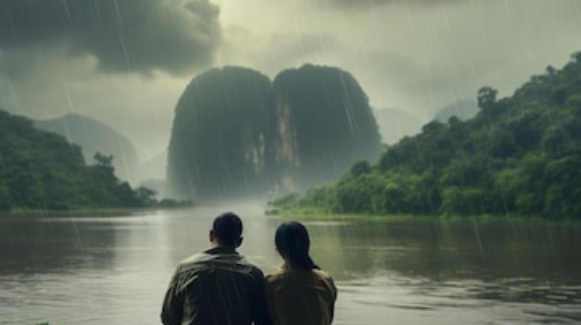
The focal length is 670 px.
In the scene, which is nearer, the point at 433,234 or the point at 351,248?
the point at 351,248

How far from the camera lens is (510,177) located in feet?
233

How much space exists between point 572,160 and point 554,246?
1398 inches

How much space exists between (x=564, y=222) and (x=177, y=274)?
5507 centimetres

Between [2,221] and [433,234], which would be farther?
[2,221]

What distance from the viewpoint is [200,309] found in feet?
16.0

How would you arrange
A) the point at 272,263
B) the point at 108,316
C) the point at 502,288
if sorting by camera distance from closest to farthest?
the point at 108,316
the point at 502,288
the point at 272,263

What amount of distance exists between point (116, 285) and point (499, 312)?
1066cm

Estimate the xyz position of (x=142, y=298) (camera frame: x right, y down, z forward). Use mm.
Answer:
(-3798, 3487, 16764)

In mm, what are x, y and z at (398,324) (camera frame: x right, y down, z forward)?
(2148, 3249, 13477)

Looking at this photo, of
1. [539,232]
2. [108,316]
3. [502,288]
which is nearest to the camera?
[108,316]

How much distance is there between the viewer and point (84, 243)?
123 ft

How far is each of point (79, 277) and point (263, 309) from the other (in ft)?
57.3

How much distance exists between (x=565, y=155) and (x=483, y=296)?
183ft

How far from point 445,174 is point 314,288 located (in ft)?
253

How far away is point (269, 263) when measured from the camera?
2492 centimetres

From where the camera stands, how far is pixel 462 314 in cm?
1447

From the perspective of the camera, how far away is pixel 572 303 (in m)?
15.8

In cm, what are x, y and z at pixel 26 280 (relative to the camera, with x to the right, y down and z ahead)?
(-813, 364, 1991)

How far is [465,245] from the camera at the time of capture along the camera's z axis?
111ft

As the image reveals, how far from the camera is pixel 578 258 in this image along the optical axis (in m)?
26.1

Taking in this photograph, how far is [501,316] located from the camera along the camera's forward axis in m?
14.3

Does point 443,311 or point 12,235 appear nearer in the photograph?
point 443,311
